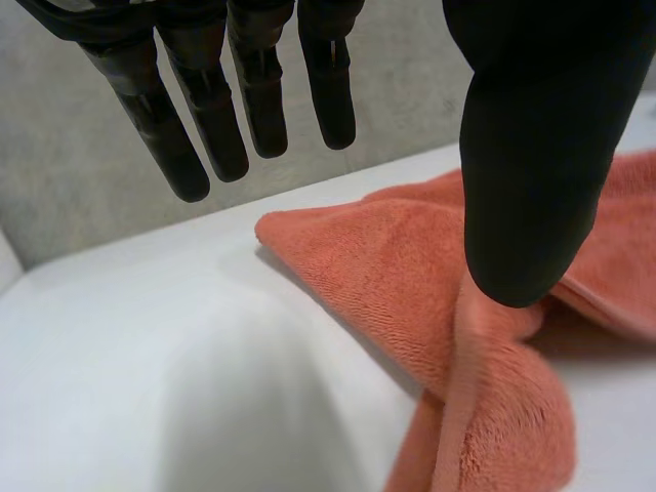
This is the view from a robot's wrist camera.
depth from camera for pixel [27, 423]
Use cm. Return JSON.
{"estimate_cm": 28.1}
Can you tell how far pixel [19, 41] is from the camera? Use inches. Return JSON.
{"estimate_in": 21.5}
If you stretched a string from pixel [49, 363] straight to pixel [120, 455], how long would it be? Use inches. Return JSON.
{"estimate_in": 6.1}
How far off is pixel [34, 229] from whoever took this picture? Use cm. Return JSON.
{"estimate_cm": 62.1}
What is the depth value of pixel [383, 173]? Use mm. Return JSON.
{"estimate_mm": 706}
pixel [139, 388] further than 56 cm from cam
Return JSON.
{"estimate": false}
